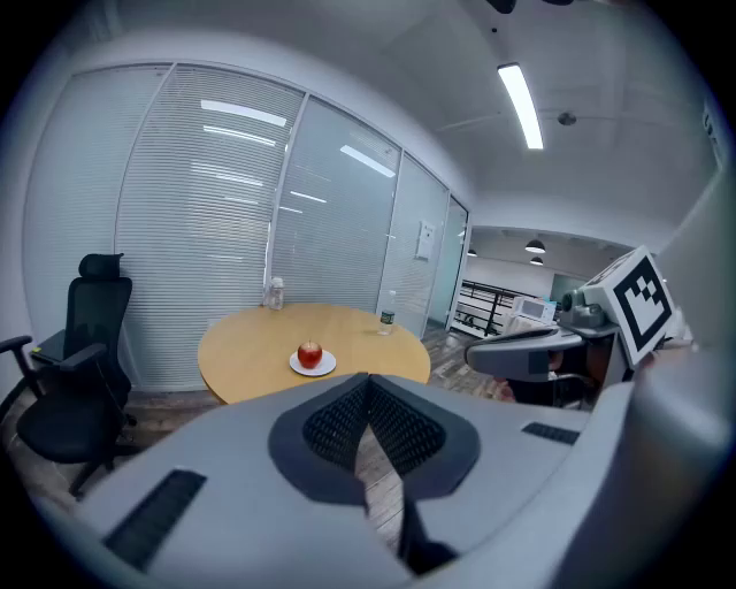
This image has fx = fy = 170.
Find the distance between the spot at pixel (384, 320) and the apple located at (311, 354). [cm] The real-world distance between the spot at pixel (384, 320) and the apple located at (311, 354) is approximately 43.6 cm.
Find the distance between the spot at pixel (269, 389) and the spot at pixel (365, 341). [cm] The real-world distance between the spot at pixel (269, 389) and the spot at pixel (365, 341) is approximately 44.8 cm.
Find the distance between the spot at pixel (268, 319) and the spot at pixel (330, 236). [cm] The real-world distance between the spot at pixel (268, 319) and the spot at pixel (330, 236) is approximately 78.4 cm.
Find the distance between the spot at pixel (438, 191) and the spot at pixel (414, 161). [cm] The real-world distance between the spot at pixel (438, 191) and the spot at pixel (414, 161) is approximately 61.1 cm.
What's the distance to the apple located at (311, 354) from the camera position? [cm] In camera coordinates, the apple located at (311, 354) has a depth of 48.1 cm.
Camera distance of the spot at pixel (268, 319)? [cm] In camera coordinates, the spot at pixel (268, 319) has a depth of 79.5 cm.
